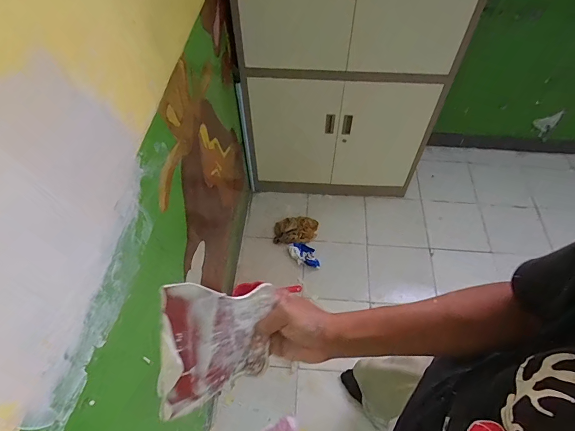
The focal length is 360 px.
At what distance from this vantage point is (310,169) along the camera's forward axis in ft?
5.962

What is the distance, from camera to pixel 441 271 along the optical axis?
1655 mm

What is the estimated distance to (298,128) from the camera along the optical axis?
63.62 inches

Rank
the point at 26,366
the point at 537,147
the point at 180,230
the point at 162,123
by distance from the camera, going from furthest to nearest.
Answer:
the point at 537,147, the point at 180,230, the point at 162,123, the point at 26,366

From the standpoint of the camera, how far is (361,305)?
1581 millimetres

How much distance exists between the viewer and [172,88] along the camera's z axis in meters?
0.799

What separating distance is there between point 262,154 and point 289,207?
355 mm

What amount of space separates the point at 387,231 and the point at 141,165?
142.2 centimetres

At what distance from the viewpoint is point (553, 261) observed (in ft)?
1.139

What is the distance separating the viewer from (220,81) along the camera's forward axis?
48.05 inches

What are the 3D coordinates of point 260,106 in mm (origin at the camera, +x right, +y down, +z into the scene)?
(-113, -461, 1524)

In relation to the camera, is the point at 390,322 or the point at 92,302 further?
the point at 92,302

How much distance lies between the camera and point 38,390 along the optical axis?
43.3 centimetres

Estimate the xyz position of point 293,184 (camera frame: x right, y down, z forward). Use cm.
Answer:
(3.1, -16.3, 190.7)

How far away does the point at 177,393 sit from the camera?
40.2 centimetres

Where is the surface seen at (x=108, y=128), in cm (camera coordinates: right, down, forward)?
(-27.9, -13.5, 56.4)

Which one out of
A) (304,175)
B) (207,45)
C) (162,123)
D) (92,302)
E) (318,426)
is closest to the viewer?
(92,302)

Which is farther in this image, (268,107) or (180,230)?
(268,107)

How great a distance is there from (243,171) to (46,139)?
1.366 metres

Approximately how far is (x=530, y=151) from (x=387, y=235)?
1115 millimetres

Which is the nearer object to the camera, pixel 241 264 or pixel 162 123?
pixel 162 123

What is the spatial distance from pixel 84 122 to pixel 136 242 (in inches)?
9.35

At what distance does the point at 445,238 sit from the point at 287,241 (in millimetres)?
788
